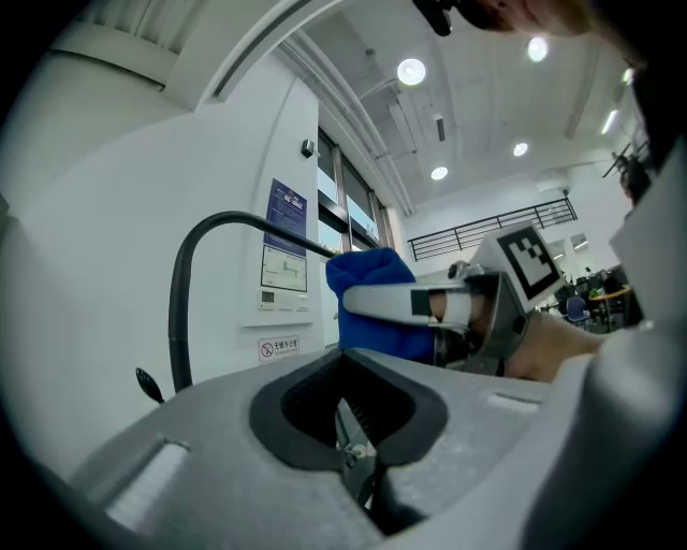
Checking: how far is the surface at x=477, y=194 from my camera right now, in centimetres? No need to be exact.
432 centimetres.

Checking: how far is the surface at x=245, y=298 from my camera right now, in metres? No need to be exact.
0.63 metres.

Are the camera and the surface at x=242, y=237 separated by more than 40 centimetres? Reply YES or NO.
YES.

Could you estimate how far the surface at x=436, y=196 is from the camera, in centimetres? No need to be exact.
512 centimetres.

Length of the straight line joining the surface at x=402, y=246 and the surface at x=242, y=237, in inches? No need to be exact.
174 inches.

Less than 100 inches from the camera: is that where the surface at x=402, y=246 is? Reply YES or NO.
NO.

